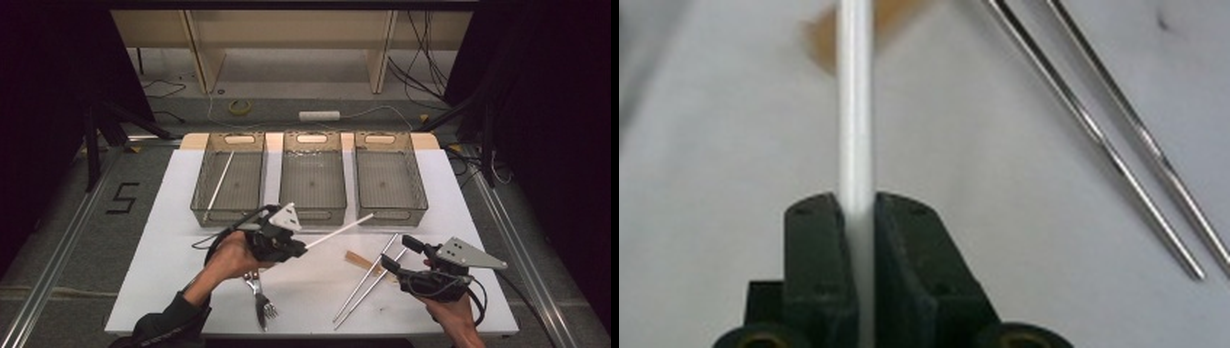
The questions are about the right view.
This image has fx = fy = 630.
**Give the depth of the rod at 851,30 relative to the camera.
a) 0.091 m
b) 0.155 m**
a)

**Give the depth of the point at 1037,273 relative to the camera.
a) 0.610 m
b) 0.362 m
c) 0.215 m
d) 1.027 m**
c)

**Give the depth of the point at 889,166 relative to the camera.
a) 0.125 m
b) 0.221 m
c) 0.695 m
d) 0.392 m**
b)

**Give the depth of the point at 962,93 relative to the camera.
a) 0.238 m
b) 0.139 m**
a)

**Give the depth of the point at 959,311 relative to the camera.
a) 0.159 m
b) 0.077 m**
b)

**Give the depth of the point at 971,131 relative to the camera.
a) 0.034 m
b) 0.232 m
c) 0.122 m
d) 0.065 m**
b)

